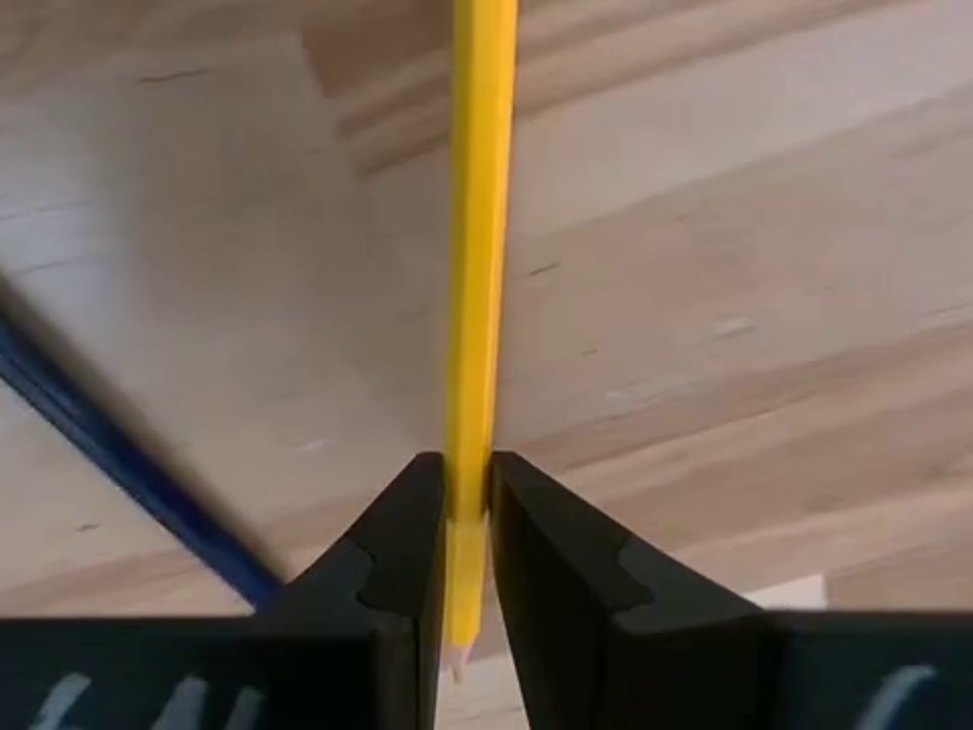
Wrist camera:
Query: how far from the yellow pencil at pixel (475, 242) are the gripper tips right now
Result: About 4.1 cm.
